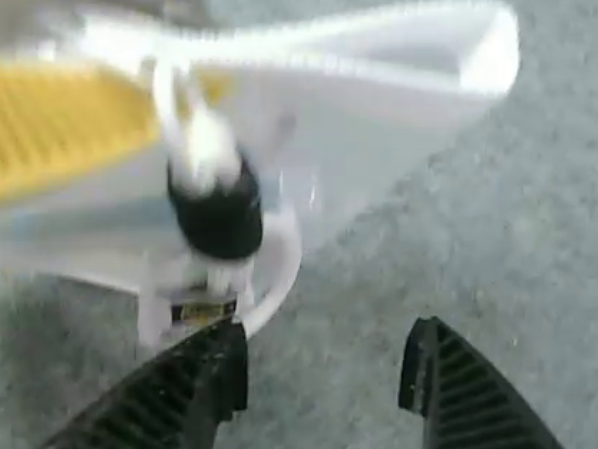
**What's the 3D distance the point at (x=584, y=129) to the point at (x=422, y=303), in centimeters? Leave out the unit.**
14

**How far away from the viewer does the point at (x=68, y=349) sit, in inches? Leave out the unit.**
12

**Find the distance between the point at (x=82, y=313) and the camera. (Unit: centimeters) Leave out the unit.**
31

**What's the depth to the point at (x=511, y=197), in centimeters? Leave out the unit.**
35

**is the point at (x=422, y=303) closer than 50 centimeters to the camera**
Yes

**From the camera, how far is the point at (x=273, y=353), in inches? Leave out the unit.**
12

